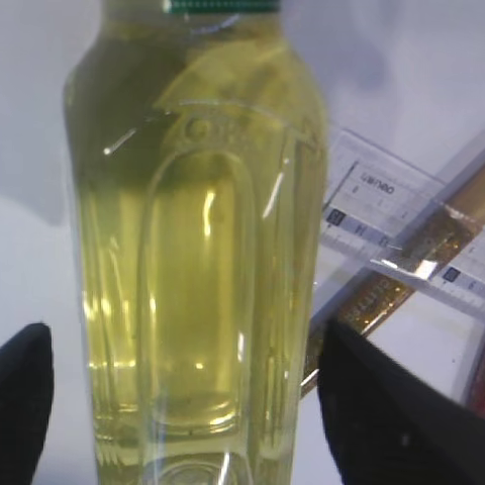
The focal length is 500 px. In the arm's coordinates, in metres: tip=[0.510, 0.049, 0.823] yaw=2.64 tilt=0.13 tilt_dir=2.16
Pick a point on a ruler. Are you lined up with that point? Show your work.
Ruler: pixel (378, 201)
Where the gripper would land: (165, 246)
Gap right in the image ≈ 0.070 m
Gap up in the image ≈ 0.019 m
Image right, in the arm's axes = (cos(yaw), sin(yaw)) = (cos(2.64), sin(2.64)) = (-0.877, 0.481)
Image up, in the arm's axes = (-sin(yaw), cos(yaw)) = (-0.481, -0.877)
Move = gap right · image right + gap up · image up = 0.070 · (-0.877, 0.481) + 0.019 · (-0.481, -0.877) = (-0.071, 0.017) m
New position = tip + move = (0.510, 0.049) + (-0.071, 0.017) = (0.439, 0.066) m
Distance to move = √((-0.071)² + 0.017²) = 0.073 m
Lined up (within 0.02 m)? 0.073 ≥ 0.02, so no
